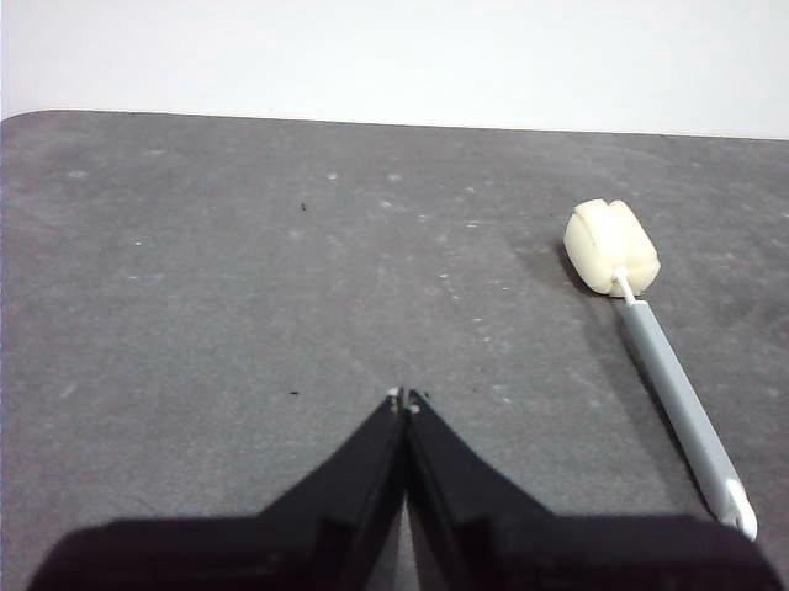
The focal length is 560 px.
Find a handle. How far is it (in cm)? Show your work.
Position in the image: (716, 474)
Edge pixels: (674, 429), (705, 413)
Apparent size = √((705 − 674)² + (429 − 413)²) = 35 px
Actual size ≈ 1.7 cm
Depth = focal length × actual size / apparent size = 560 × 1.7 / 35 = 27.2 cm
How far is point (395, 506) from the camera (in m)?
0.111
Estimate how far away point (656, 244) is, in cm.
50.5
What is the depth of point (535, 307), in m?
0.399
